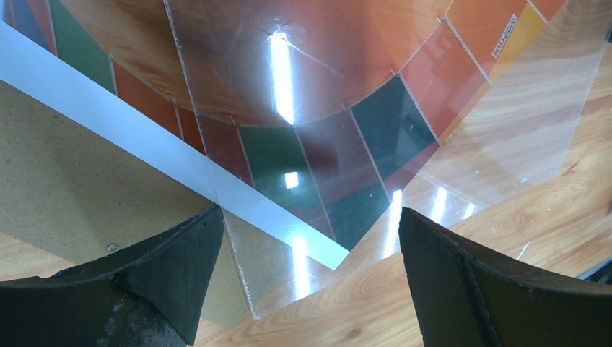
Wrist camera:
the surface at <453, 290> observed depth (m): 0.092
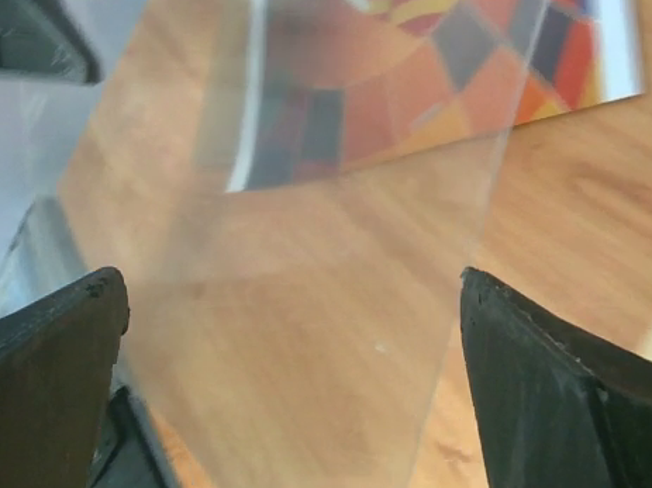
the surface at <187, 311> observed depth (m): 0.516
